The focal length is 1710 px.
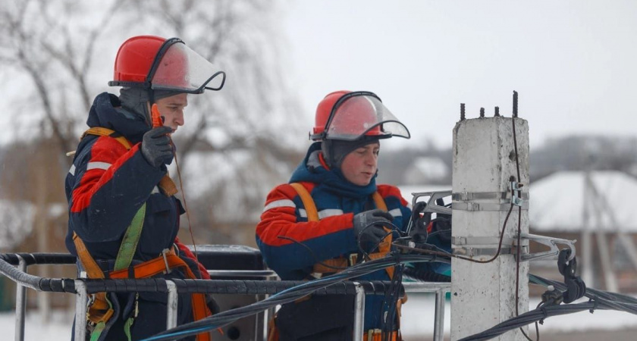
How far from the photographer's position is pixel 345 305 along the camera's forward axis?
753cm

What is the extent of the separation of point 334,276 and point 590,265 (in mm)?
60214

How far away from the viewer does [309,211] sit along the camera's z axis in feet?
25.6

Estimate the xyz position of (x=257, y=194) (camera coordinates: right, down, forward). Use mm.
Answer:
(-1199, 469, 33562)

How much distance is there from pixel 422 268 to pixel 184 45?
1.57m

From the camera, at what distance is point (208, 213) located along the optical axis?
33.9m

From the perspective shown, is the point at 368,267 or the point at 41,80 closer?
the point at 368,267

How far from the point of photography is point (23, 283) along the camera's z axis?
6086 millimetres

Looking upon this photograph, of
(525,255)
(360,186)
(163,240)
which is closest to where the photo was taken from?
(525,255)

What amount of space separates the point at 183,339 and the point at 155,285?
1.33 metres

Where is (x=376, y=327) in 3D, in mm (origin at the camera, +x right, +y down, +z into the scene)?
(261, 707, 7680)

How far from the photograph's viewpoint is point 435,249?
6.26 metres

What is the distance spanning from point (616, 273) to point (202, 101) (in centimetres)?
3827

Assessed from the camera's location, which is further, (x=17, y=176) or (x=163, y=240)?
(x=17, y=176)

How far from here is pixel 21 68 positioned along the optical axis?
31.5m

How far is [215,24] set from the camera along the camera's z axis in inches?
1362

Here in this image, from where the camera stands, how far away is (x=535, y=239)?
5465 mm

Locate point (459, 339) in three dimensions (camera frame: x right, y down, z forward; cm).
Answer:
(46, 55, 555)

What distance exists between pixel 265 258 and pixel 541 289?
4758cm

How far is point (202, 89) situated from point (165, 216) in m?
0.63

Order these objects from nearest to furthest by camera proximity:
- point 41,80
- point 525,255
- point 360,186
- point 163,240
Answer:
point 525,255
point 163,240
point 360,186
point 41,80

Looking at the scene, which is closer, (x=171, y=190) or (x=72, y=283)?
(x=72, y=283)

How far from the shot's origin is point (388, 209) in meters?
8.23
